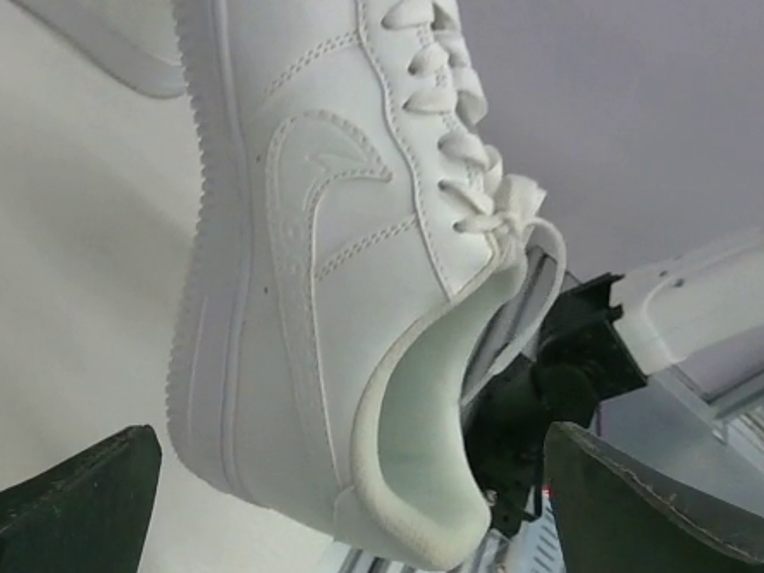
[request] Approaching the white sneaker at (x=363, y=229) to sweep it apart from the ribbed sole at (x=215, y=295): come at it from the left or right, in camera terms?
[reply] left
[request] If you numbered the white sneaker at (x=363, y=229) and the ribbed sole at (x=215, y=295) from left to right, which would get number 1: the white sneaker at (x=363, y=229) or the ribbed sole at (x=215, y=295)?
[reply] the ribbed sole
